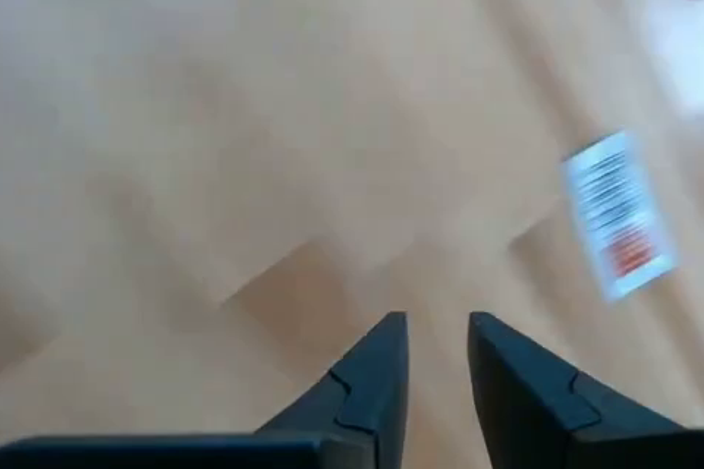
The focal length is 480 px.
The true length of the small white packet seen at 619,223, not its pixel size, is 6 centimetres.
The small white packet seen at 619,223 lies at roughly 20 centimetres from the camera.
